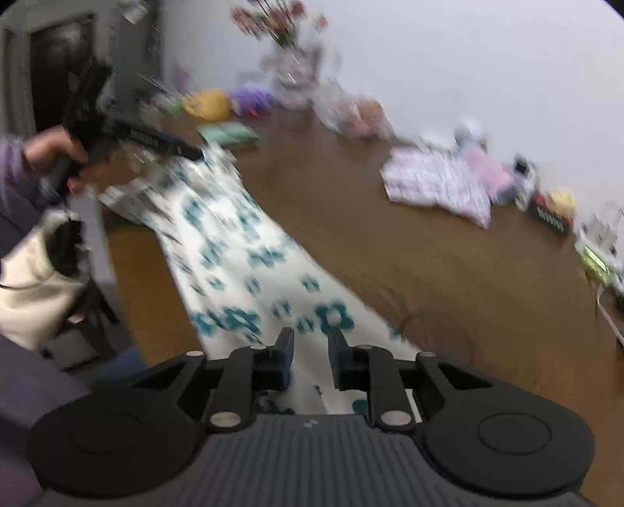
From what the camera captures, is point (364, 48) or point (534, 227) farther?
point (364, 48)

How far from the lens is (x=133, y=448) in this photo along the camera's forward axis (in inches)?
1.63

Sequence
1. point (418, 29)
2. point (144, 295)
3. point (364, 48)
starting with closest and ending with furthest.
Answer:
point (144, 295) < point (418, 29) < point (364, 48)

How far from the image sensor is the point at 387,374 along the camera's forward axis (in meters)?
0.077

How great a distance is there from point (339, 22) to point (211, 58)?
3.469 feet

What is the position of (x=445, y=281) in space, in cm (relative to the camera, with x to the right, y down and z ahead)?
(13.9, 1.4, 28.4)

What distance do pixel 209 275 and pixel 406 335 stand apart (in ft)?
0.552

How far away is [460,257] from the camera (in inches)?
12.60

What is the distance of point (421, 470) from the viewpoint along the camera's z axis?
0.041 m

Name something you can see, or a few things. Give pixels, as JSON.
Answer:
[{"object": "cream bag", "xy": [35, 285]}]

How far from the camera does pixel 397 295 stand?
25.8 cm

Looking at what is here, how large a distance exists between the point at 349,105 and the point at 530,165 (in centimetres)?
47.7

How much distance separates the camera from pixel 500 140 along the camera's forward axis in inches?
22.37

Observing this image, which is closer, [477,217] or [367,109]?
[477,217]

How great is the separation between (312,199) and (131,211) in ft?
0.705

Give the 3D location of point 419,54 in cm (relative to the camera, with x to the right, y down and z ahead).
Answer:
(29.8, -59.7, 61.9)

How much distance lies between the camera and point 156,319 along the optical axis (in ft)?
0.637

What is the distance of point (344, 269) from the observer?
0.883ft
